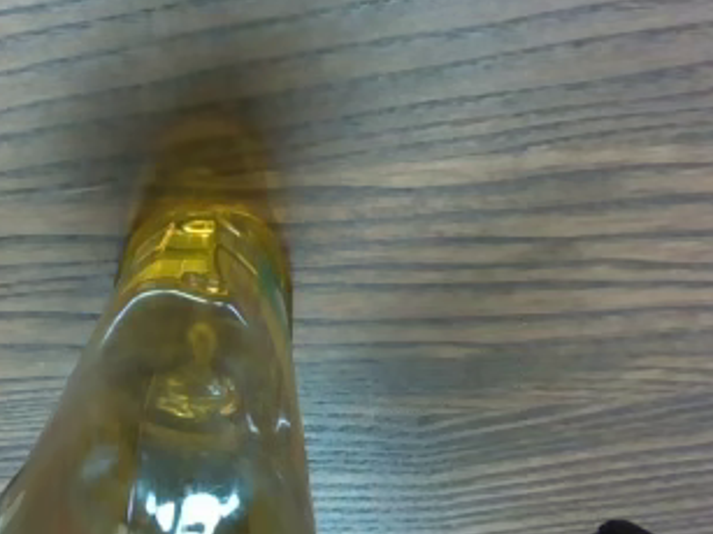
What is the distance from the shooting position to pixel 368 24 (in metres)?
0.18

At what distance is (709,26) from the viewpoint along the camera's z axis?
19.5 cm

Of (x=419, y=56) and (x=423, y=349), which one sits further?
(x=423, y=349)

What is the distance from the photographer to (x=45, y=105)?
0.18 metres

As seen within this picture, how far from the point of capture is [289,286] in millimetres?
197

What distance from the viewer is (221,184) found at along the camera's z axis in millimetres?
190

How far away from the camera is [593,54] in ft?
0.63

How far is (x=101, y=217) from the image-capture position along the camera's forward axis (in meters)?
0.19

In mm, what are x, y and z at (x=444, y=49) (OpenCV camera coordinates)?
(20, -52, 188)

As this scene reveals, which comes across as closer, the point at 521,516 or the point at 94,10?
the point at 94,10

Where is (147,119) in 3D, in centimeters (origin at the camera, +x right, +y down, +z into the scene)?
(-5.2, -3.7, 18.2)

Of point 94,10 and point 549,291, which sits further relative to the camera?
point 549,291

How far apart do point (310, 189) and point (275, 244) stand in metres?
0.02

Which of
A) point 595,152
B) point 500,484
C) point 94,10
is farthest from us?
point 500,484

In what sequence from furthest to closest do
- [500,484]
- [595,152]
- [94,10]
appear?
[500,484], [595,152], [94,10]

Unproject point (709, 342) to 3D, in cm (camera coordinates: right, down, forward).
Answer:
(9.3, 2.1, 22.2)

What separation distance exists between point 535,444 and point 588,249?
0.191ft

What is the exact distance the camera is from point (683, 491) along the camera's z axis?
23.6cm

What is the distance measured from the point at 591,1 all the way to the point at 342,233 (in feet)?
0.26

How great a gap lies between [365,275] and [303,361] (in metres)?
0.03

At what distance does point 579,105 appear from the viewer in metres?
0.20

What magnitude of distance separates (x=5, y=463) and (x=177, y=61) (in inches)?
4.95

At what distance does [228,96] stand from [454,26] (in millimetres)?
56
